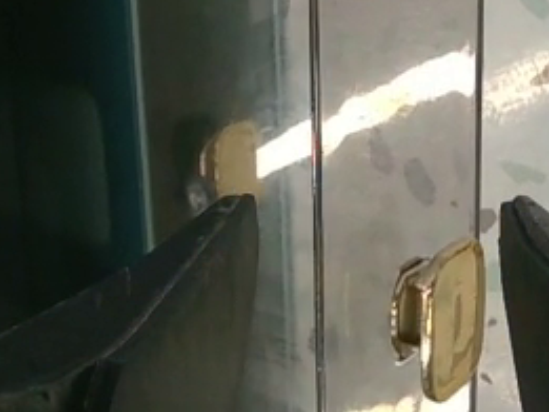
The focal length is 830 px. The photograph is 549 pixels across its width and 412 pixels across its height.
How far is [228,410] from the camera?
0.420 ft

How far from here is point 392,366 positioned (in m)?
0.203

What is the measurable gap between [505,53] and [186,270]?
224 millimetres

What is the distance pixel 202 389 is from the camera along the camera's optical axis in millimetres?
111

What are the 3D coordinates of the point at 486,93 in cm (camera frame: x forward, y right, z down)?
(31.0, 8.2, -4.3)

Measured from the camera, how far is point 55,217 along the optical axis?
369 mm

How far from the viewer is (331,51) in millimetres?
164

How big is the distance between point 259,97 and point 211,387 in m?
0.264

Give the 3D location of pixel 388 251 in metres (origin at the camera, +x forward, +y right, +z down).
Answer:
(0.193, 0.026, 0.010)

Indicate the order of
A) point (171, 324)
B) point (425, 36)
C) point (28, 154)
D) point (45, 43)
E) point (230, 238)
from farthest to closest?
1. point (28, 154)
2. point (45, 43)
3. point (425, 36)
4. point (230, 238)
5. point (171, 324)

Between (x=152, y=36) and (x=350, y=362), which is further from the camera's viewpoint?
(x=152, y=36)

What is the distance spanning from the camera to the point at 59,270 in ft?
1.236

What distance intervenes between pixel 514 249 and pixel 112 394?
75 millimetres

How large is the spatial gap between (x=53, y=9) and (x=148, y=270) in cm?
25.2

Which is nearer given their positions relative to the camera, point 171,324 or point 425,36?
point 171,324

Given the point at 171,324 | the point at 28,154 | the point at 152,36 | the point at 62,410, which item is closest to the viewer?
the point at 62,410

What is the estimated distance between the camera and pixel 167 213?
1.114 feet

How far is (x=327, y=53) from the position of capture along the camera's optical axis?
0.163m

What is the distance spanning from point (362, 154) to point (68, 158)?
0.670 feet

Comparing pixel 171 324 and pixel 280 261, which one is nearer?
pixel 171 324

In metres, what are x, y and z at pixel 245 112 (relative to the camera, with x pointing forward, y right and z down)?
(0.364, -0.012, -0.041)

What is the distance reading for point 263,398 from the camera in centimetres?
42.2

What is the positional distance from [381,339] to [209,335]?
0.092 m
